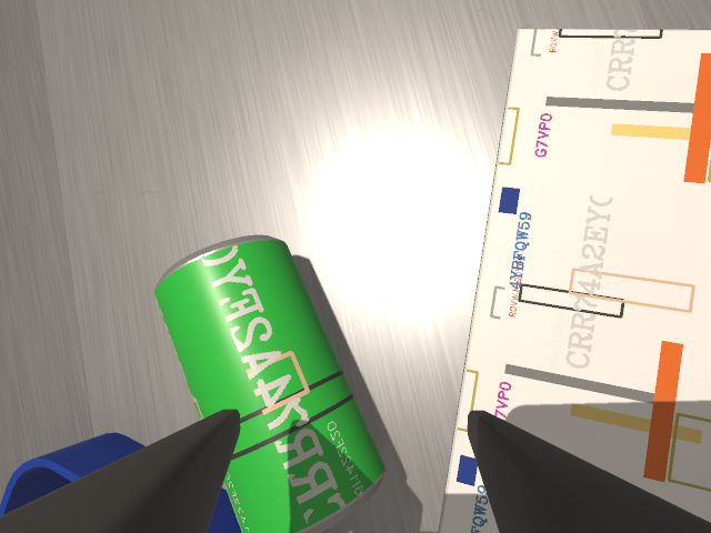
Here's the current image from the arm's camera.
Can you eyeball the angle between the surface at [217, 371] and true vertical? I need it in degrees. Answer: 86 deg.
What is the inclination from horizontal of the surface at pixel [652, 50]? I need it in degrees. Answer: 0 deg.
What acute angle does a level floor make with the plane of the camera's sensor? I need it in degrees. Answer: 16 deg.
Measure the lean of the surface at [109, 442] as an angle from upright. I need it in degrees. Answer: 0 deg.
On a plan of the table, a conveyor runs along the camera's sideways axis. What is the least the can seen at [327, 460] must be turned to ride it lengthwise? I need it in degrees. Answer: 64 deg.
